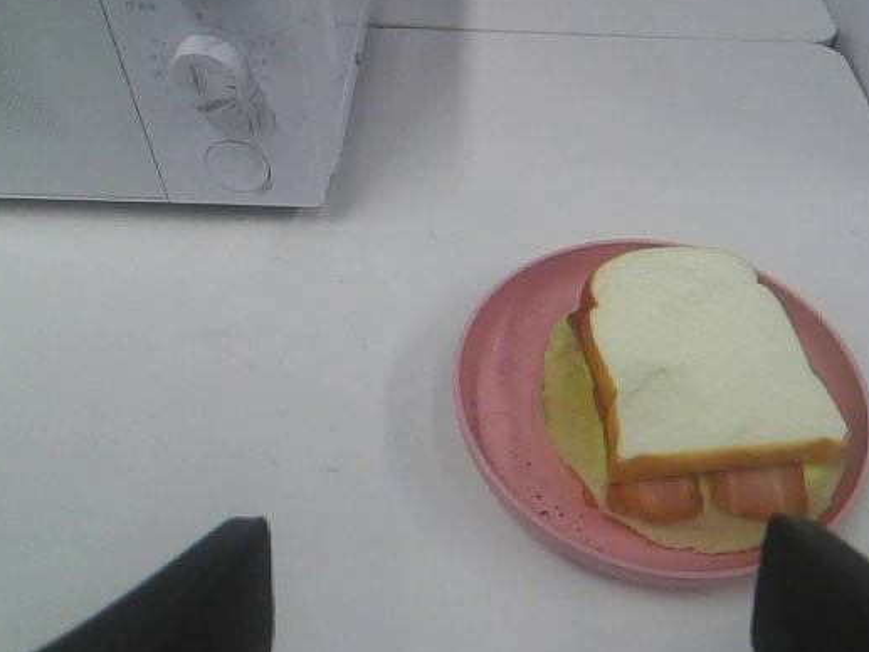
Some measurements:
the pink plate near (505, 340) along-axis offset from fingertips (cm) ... 32.8
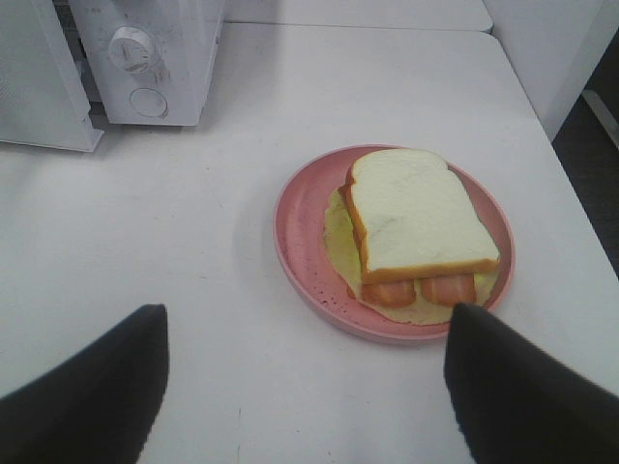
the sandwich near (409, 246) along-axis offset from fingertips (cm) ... 24.2
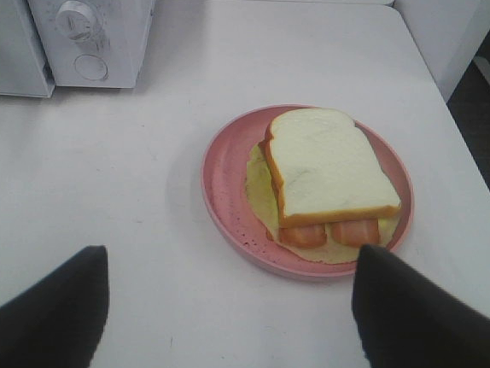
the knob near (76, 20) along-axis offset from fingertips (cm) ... 35.2
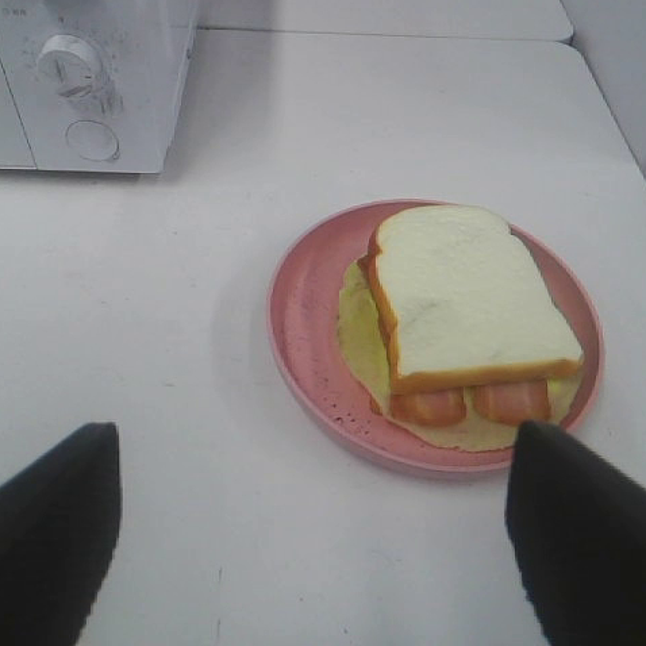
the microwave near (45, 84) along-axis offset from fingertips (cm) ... 37.6
